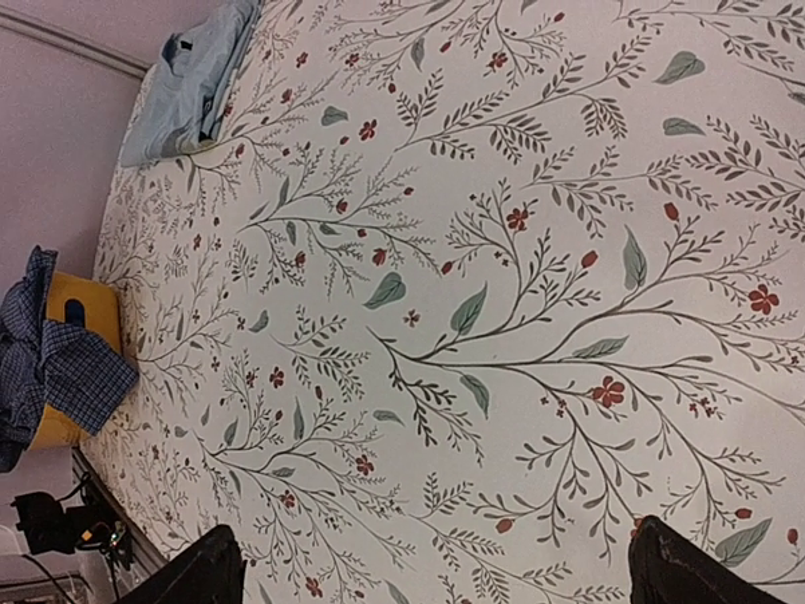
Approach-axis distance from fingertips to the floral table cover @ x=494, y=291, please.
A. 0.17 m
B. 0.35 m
A. 0.17 m

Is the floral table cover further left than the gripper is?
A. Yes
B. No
B. No

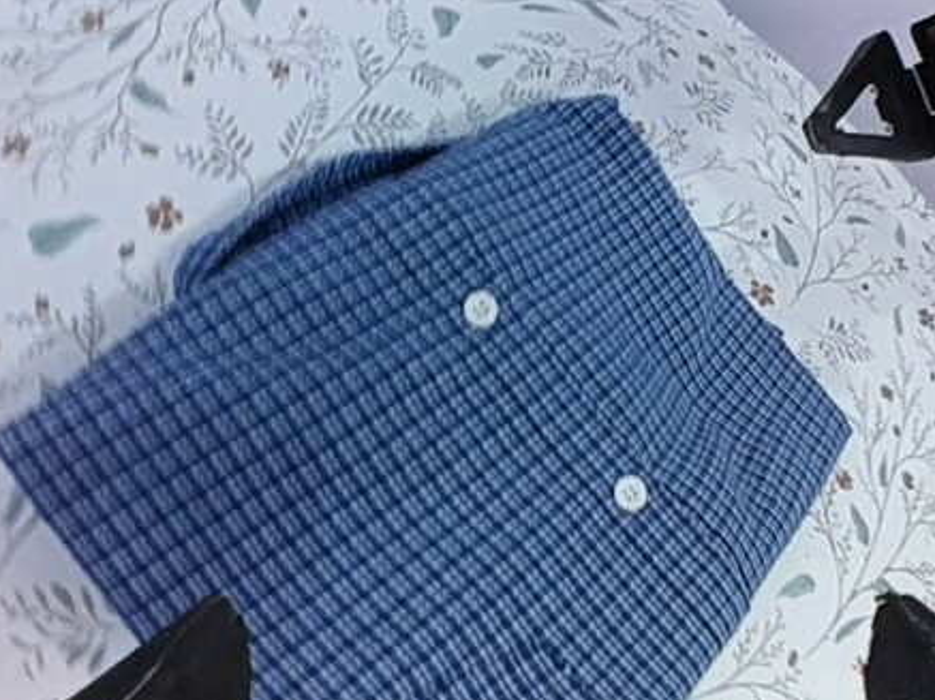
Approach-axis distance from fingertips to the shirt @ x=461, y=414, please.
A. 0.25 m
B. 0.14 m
B. 0.14 m

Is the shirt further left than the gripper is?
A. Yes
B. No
A. Yes

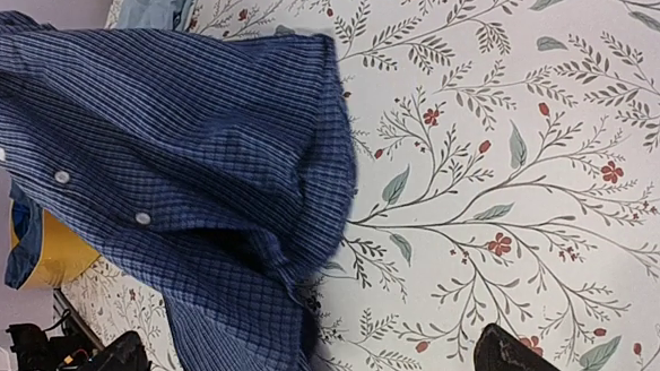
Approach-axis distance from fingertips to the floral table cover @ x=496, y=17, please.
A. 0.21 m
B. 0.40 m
A. 0.21 m

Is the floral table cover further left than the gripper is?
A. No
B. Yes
A. No

